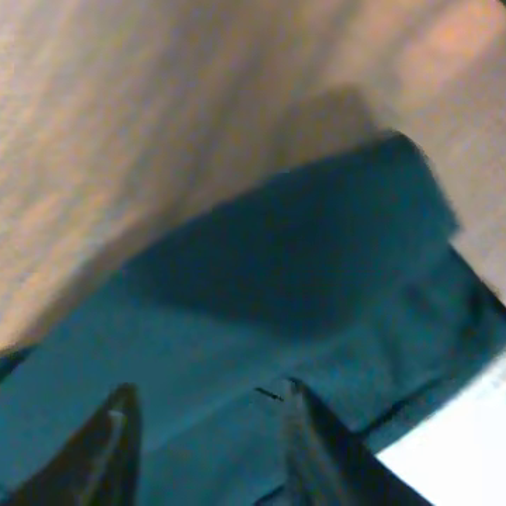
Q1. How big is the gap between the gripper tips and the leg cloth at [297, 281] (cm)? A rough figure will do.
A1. The leg cloth at [297, 281] is 7 centimeters away.

